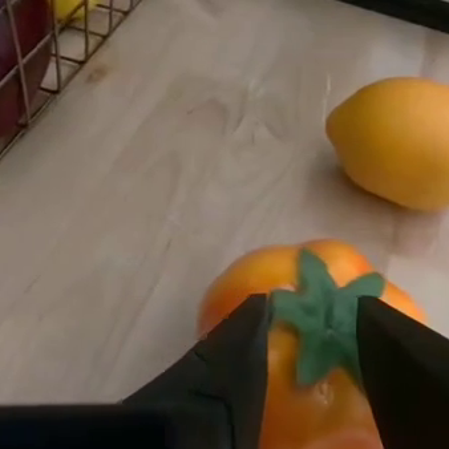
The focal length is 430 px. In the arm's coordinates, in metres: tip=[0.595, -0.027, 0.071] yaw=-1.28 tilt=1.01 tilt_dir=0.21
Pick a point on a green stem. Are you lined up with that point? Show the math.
Green stem: at (320, 319)
Going straight down, the gripper lands at: (316, 317)
Offset right in the image ≈ 0.001 m
Offset up in the image ≈ 0.000 m
Image right, in the arm's axes = (cos(yaw), sin(yaw)) = (cos(-1.28), sin(-1.28)) = (0.287, -0.958)
Image up, in the arm's axes = (-sin(yaw), cos(yaw)) = (0.958, 0.287)
Move = offset right * image right + offset up * image up = 0.001 * (0.287, -0.958) + 0.000 * (0.958, 0.287) = (0.000, -0.001) m
New position = tip + move = (0.595, -0.027) + (0.000, -0.001) = (0.595, -0.028) m
Distance to move = sqrt(0.000^2 + (-0.001)^2) = 0.001 m
Lined up (within 0.02 m)? 0.001 < 0.02, so yes
